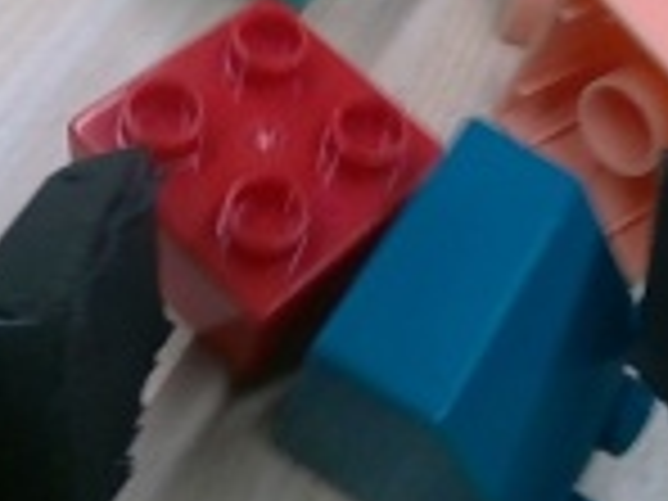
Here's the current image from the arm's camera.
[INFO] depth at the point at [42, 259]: 7.4 centimetres
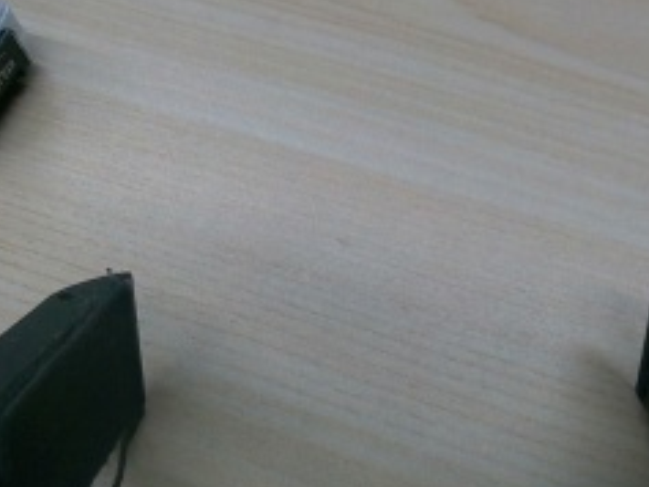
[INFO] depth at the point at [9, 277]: 11.3 centimetres
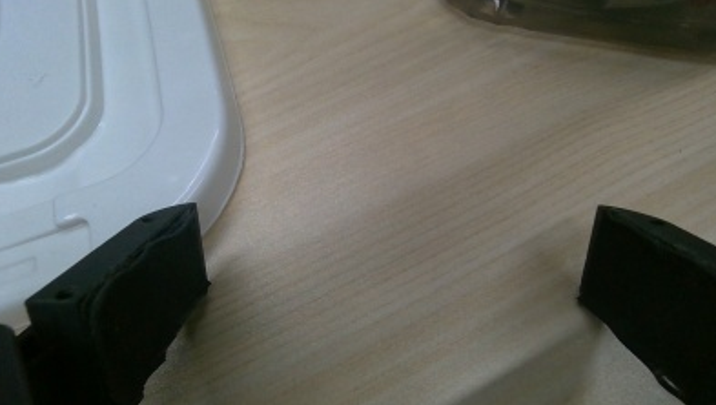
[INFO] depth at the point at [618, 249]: 7.5 centimetres
